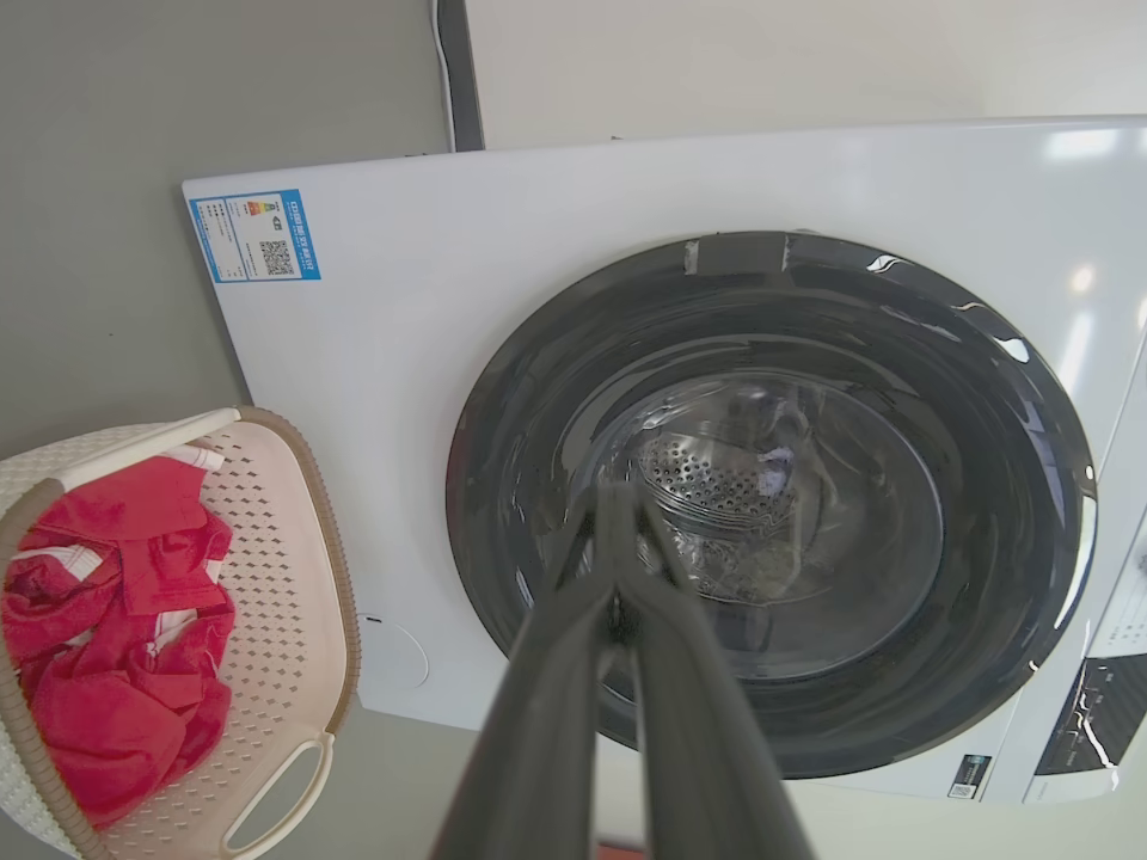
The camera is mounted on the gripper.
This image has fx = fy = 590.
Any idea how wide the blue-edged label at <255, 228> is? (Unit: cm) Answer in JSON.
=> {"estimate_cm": 6.2}
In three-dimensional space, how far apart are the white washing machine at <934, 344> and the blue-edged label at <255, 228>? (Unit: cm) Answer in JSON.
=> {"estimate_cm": 49.5}
